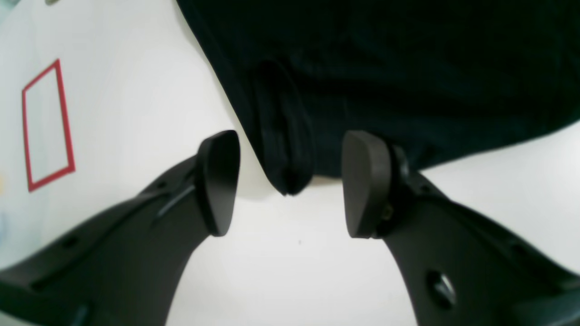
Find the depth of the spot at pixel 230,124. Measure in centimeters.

24.7 cm.

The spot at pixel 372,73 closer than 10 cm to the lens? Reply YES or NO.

NO.

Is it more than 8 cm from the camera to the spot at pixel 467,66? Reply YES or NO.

YES.

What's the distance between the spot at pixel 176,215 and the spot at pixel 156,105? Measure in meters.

0.250 m.

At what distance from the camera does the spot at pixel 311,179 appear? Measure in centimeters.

21.2 cm.

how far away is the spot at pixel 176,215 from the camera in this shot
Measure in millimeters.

76 mm.

